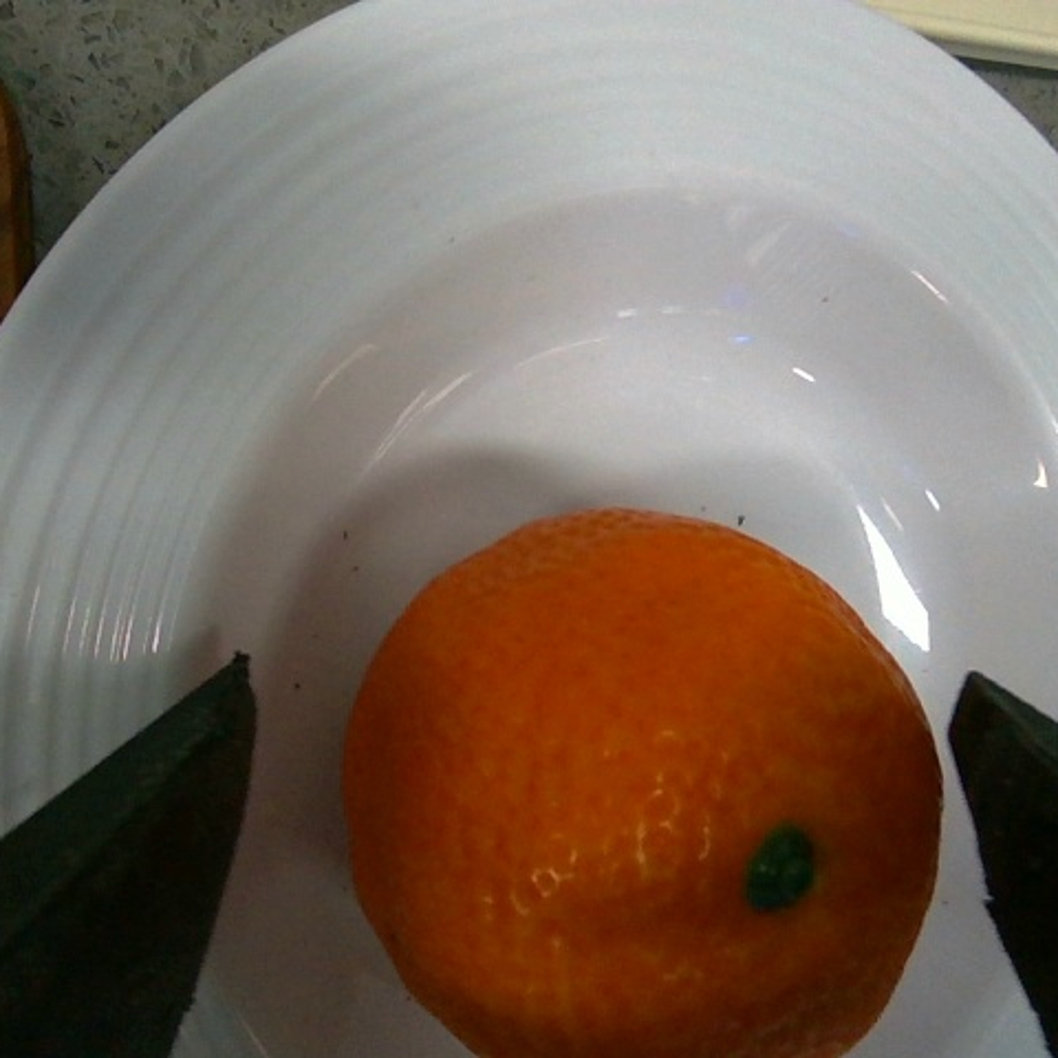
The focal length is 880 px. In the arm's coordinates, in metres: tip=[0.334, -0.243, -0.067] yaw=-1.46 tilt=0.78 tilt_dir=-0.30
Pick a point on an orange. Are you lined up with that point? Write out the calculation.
Orange: at (638, 783)
Spot straight below the gripper: (604, 701)
Offset right in the image ≈ -0.005 m (as if seen from straight overhead; perspective puts the point's pixel right of the landing spot)
Offset up in the image ≈ -0.008 m
Image right, in the arm's axes = (cos(yaw), sin(yaw)) = (cos(-1.46), sin(-1.46)) = (0.111, -0.994)
Image up, in the arm's axes = (-sin(yaw), cos(yaw)) = (0.994, 0.111)
Move = offset right × image right + offset up × image up = -0.005 × (0.111, -0.994) + (-0.008) × (0.994, 0.111) = (-0.009, 0.004) m
New position = tip + move = (0.334, -0.243) + (-0.009, 0.004) = (0.325, -0.239) m
Length of the move = √((-0.009)² + 0.004²) = 0.010 m
Lined up (within 0.02 m)? 0.010 < 0.02, so yes
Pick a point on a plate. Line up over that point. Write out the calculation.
Plate: at (95, 439)
Spot straight below the gripper: (604, 701)
Offset right in the image ≈ -0.056 m
Offset up in the image ≈ 0.028 m
Image right, in the arm's axes = (cos(yaw), sin(yaw)) = (cos(-1.46), sin(-1.46)) = (0.111, -0.994)
Image up, in the arm's axes = (-sin(yaw), cos(yaw)) = (0.994, 0.111)
Move = offset right × image right + offset up × image up = -0.056 × (0.111, -0.994) + 0.028 × (0.994, 0.111) = (0.022, 0.059) m
New position = tip + move = (0.334, -0.243) + (0.022, 0.059) = (0.356, -0.184) m
Length of the move = √(0.022² + 0.059²) = 0.063 m
Lined up to begin with (within 0.02 m)? 0.063 ≥ 0.02, so no
